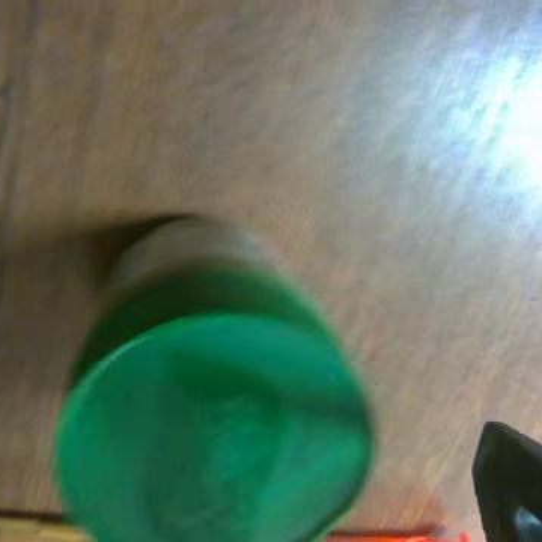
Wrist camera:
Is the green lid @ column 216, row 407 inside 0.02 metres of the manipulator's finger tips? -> Yep.
